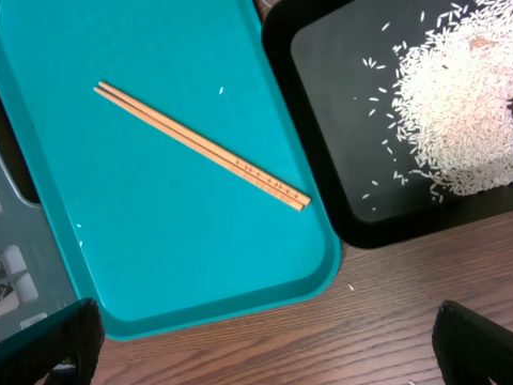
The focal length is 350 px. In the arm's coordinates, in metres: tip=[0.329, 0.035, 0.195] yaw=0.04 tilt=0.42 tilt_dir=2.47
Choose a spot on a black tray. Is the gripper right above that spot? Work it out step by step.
Black tray: pixel (348, 159)
Spot straight below the gripper: (346, 197)
Error right in the image ≈ 0.001 m
Error up in the image ≈ 0.031 m
Image right, in the arm's axes = (cos(yaw), sin(yaw)) = (cos(0.04), sin(0.04)) = (0.999, 0.040)
Image up, in the arm's axes = (-sin(yaw), cos(yaw)) = (-0.040, 0.999)
Move = error right × image right + error up × image up = 0.001 × (0.999, 0.040) + 0.031 × (-0.040, 0.999) = (0.000, 0.031) m
Goal = tip + move = (0.329, 0.035) + (0.000, 0.031) = (0.329, 0.066) m
Length of the move = √(0.000² + 0.031²) = 0.031 m
Lined up (within 0.02 m)? 0.031 ≥ 0.02, so no
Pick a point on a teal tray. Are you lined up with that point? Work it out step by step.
Teal tray: pixel (191, 252)
Spot straight below the gripper: (346, 197)
Error right in the image ≈ -0.147 m
Error up in the image ≈ -0.065 m
Image right, in the arm's axes = (cos(yaw), sin(yaw)) = (cos(0.04), sin(0.04)) = (0.999, 0.040)
Image up, in the arm's axes = (-sin(yaw), cos(yaw)) = (-0.040, 0.999)
Move = error right × image right + error up × image up = -0.147 × (0.999, 0.040) + (-0.065) × (-0.040, 0.999) = (-0.144, -0.071) m
Goal = tip + move = (0.329, 0.035) + (-0.144, -0.071) = (0.185, -0.036) m
Length of the move = √((-0.144)² + (-0.071)²) = 0.161 m
Lined up (within 0.02 m)? 0.161 ≥ 0.02, so no
